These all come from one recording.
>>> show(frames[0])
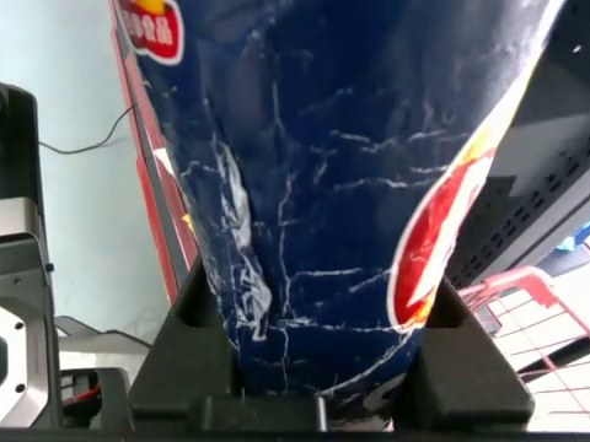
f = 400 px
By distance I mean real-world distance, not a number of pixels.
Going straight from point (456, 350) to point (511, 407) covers 0.5 inches.
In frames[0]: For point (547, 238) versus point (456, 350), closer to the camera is point (456, 350).
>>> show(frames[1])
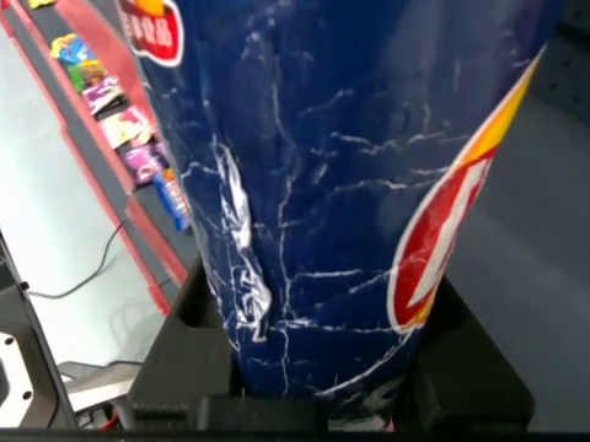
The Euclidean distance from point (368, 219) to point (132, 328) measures 42.8 inches.
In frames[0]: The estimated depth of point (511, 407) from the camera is 2.8 inches.
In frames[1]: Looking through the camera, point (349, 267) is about 2.3 inches away.
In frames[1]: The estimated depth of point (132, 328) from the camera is 39.9 inches.
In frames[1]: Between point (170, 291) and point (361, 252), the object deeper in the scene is point (170, 291).
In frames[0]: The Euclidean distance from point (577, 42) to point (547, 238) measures 7.6 inches.
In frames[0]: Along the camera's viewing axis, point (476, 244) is 17.6 inches out.
